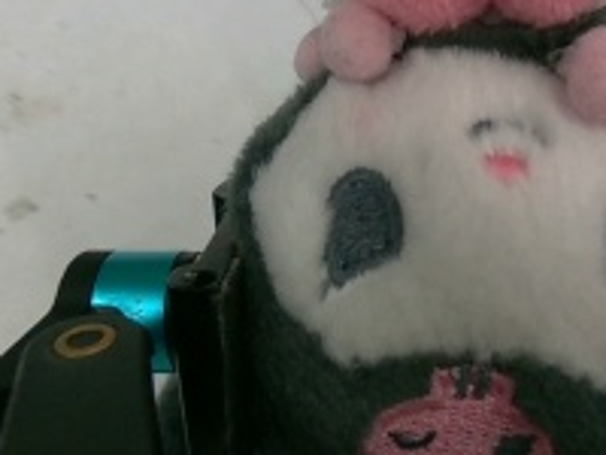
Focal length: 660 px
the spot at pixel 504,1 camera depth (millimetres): 54
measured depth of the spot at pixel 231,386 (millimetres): 75
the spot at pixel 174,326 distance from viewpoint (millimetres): 77
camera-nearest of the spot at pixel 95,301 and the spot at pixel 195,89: spot at pixel 95,301
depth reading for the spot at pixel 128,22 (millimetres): 206
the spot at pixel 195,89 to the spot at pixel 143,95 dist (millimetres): 16
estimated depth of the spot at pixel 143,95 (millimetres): 198
